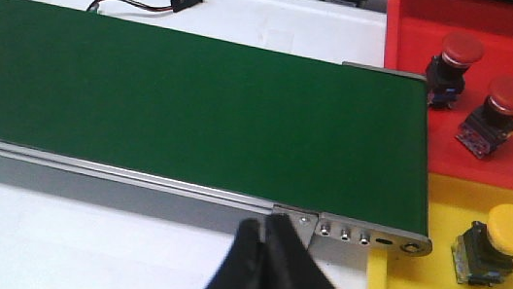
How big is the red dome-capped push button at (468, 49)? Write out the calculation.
Actual size: about 3.7 cm
Edge pixels: (442, 49), (483, 49)
Size in the image = 483 - 442 = 41 px
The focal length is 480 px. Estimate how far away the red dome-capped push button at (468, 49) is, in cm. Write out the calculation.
Distance = focal length * actual size / size in the image = 480 * 3.7 / 41 = 43.3 cm
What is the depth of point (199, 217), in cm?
40.5
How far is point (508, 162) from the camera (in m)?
0.455
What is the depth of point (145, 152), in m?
0.356
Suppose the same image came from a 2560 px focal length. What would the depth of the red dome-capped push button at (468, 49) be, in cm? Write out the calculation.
Distance = focal length * actual size / size in the image = 2560 * 3.7 / 41 = 231.0 cm
